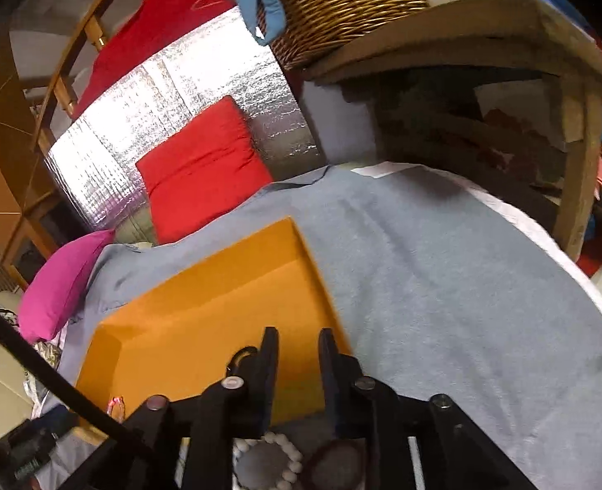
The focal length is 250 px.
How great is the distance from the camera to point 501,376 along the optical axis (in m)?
0.124

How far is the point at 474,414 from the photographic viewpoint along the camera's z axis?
11.4cm

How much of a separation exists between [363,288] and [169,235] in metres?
0.630

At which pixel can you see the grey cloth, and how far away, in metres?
[456, 287], 0.200 metres

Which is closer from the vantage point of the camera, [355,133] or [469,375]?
[469,375]

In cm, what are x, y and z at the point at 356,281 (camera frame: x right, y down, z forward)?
(5.7, 3.7, 25.1)

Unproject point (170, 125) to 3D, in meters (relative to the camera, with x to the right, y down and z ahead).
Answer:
(-0.446, -0.426, 0.731)

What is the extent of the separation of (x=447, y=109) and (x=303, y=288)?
0.655 metres

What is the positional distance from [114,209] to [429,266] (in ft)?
3.547

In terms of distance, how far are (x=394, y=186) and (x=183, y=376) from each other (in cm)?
39.3

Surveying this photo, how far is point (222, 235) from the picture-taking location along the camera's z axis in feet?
1.652

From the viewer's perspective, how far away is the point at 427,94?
2.030 ft

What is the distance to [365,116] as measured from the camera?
849 mm

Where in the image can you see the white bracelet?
[266,469]

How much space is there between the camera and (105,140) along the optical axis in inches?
26.65

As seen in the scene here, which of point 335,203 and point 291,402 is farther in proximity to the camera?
point 335,203

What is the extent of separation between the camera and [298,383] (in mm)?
189

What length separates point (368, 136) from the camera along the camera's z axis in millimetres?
895

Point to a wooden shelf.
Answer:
(477, 30)

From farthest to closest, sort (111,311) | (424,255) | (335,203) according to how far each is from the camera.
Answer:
(111,311), (335,203), (424,255)
